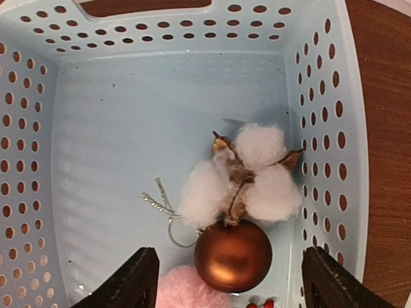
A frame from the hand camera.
Input: Need the left-right offset of the copper ball ornament at (x=233, y=254) wrt the fingertips. Report lengths in mm. Answer in a sentence.
Output: The TCP must translate sideways to align with the copper ball ornament at (x=233, y=254), by 2 millimetres to the right.
Input: Does the ray from the fingers go within 20 millimetres of the white cotton-boll ornament at (x=245, y=176)? (Y/N)
Output: Y
Input: Do you know how far the fingertips are from the basket at (x=134, y=109) (mm)? Tell me briefly.
Output: Distance from the fingertips to the basket at (x=134, y=109): 128 millimetres.
Input: Which way should you move, and how far in each direction, so you point directly at the pink fluffy ball at (x=182, y=290) (mm)? Answer in a sentence.
Output: To point right at the pink fluffy ball at (x=182, y=290), I need to shift 29 millimetres to the left and 55 millimetres down.
Input: How far past the fingertips, in the pointing direction, is the copper ball ornament at (x=233, y=254) (mm)? Answer in a sentence.
Output: Along where the gripper points, the separation between its tips and the copper ball ornament at (x=233, y=254) is 28 millimetres.
Input: What distance along the pointing axis separates the jaws from the pink fluffy ball at (x=182, y=290) (mm)? Answer in a sentence.
Output: Depth-wise, along the approach, the pink fluffy ball at (x=182, y=290) lies in front of the fingers by 17 millimetres.
